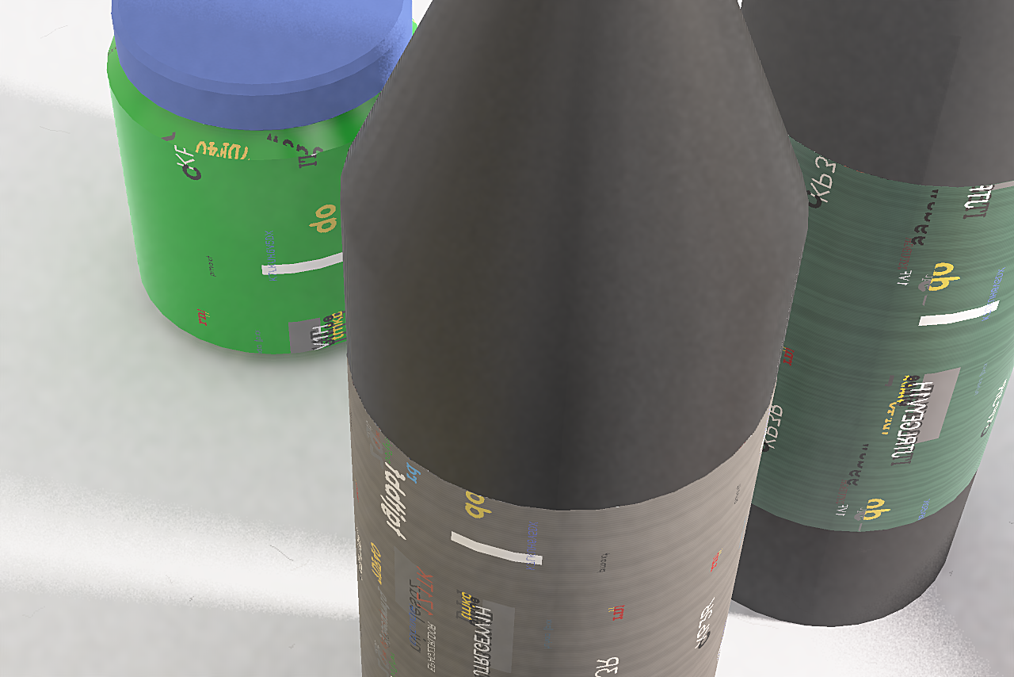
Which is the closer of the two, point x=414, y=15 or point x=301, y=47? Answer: Point x=301, y=47.
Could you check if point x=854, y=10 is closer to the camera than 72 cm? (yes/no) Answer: Yes.
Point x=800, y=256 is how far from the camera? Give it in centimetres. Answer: 29 cm.
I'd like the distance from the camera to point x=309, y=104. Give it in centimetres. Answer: 46 cm.
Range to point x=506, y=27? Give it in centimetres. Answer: 26 cm.
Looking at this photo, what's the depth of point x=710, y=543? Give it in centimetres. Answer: 32 cm.
